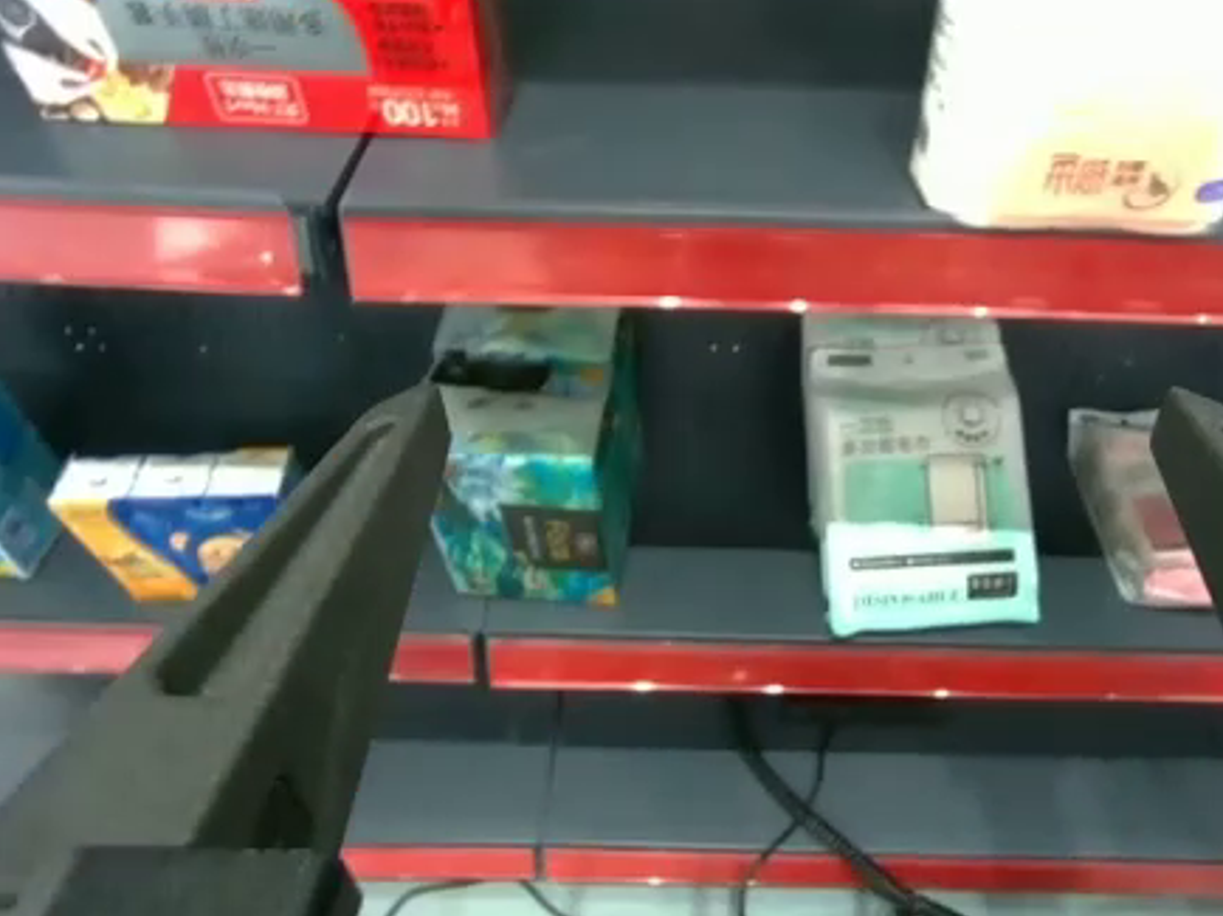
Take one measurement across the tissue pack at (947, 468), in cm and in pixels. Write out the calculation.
Physical size ≈ 17.0 cm
Endpoints: (809, 479), (1023, 463)
Size in the image = √((1023 - 809)² + (479 - 463)²) = 215 px
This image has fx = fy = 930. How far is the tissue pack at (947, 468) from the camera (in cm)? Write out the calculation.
Distance = focal length · physical size / size in the image = 930 · 17.0 / 215 = 73.5 cm
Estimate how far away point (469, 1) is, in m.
0.43
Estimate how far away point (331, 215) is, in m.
0.43
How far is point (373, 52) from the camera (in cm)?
44.1
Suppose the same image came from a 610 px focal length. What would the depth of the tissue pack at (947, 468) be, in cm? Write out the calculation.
Distance = focal length · physical size / size in the image = 610 · 17.0 / 215 = 48.2 cm
